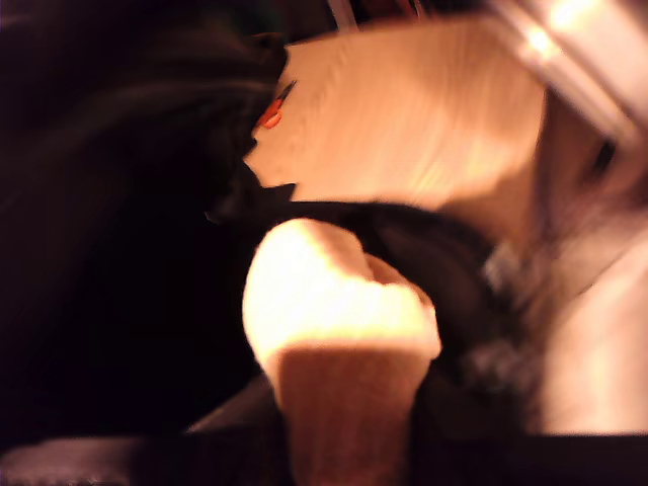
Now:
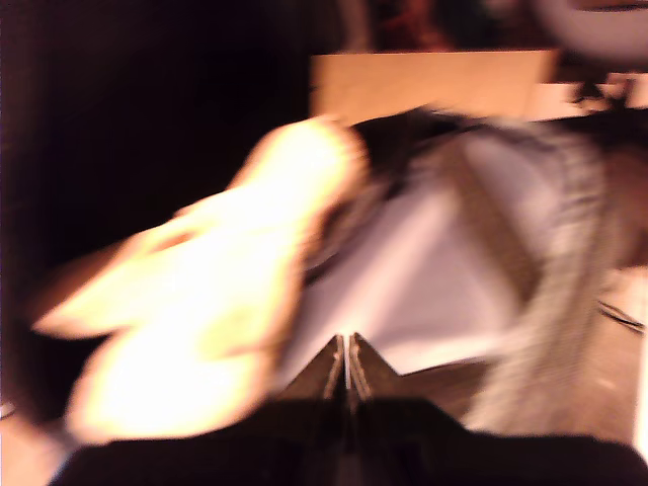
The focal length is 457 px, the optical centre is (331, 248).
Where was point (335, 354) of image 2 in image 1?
on the gripper
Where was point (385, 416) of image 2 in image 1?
on the gripper
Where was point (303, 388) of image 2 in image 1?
on the gripper
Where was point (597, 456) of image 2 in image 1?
on the gripper
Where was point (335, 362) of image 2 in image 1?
on the gripper
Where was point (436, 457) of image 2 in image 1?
on the gripper
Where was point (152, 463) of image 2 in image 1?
on the gripper
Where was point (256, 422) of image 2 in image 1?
on the gripper
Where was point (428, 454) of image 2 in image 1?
on the gripper
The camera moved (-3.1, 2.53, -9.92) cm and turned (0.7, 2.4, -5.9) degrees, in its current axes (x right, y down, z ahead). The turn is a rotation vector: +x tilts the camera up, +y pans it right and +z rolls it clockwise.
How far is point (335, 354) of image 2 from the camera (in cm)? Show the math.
In image 1: it moves with the camera, so can't triangulate
Estimated depth ≈ 11.5 cm
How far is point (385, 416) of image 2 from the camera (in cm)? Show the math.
In image 1: it moves with the camera, so can't triangulate
Estimated depth ≈ 8.6 cm
